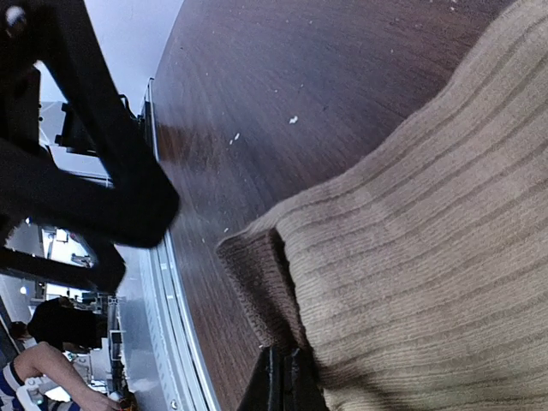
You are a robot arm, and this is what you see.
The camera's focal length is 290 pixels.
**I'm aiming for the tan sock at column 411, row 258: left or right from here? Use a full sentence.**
With respect to the fingers, the tan sock at column 411, row 258 is located on the right.

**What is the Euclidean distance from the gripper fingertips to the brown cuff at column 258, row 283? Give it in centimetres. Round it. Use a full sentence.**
The gap from the gripper tips to the brown cuff at column 258, row 283 is around 3 centimetres.

